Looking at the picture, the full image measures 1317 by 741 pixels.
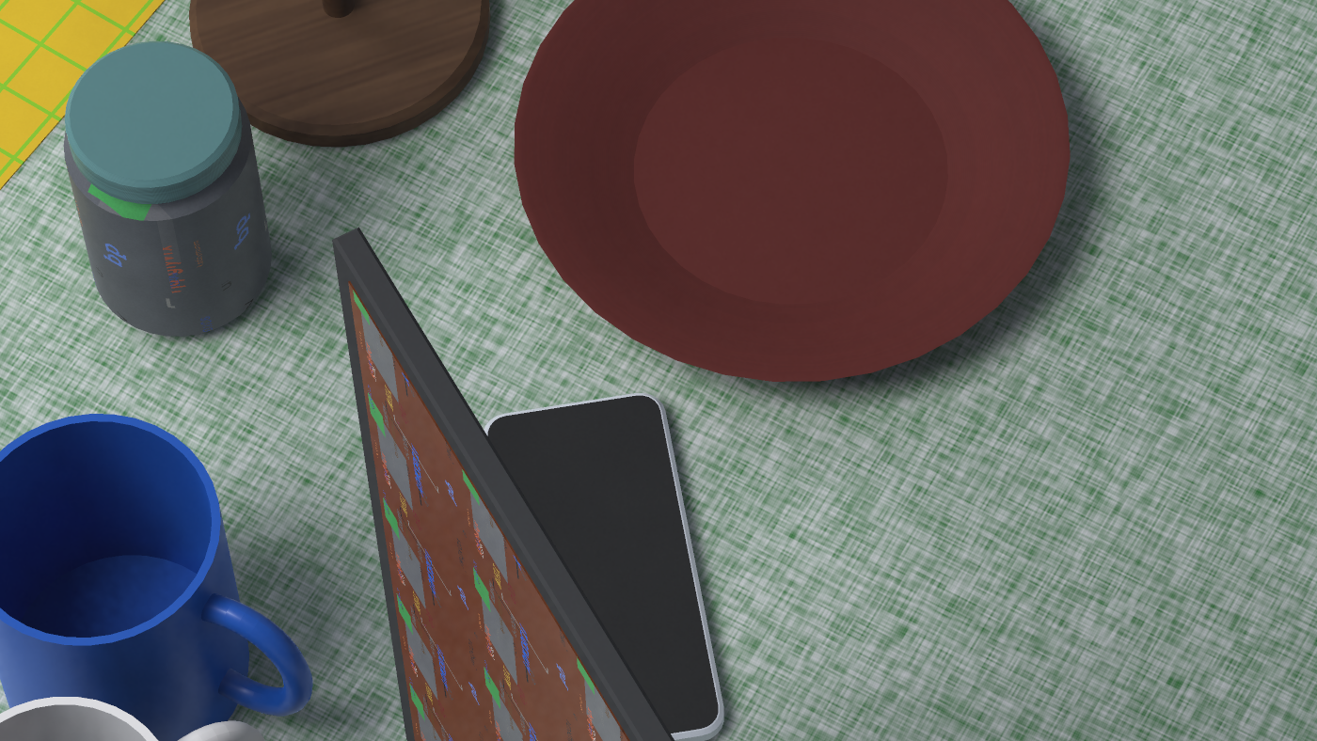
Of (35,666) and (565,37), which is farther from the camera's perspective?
(565,37)

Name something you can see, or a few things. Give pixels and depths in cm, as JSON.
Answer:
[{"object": "plate", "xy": [791, 174], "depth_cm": 169.6}, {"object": "phone", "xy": [623, 540], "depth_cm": 161.5}]

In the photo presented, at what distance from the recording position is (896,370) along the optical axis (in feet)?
5.439

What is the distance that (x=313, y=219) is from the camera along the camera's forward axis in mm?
1693

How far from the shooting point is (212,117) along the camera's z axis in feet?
5.209

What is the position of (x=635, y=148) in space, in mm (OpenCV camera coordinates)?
(-9, -85, 1702)

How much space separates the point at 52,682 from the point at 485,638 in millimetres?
329

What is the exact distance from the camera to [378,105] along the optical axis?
5.582 feet

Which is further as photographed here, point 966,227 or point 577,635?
point 966,227

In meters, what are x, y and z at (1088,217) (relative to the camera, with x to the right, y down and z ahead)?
(0.163, -0.058, 1.689)

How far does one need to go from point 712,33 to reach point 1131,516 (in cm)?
25.7

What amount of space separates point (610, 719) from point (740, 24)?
643 mm

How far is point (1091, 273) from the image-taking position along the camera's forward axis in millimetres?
1677

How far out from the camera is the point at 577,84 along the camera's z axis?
170.2cm

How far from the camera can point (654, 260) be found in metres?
1.674

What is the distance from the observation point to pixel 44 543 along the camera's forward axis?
5.214 feet

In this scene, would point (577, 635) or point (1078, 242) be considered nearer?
point (577, 635)

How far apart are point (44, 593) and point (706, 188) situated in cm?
29.4
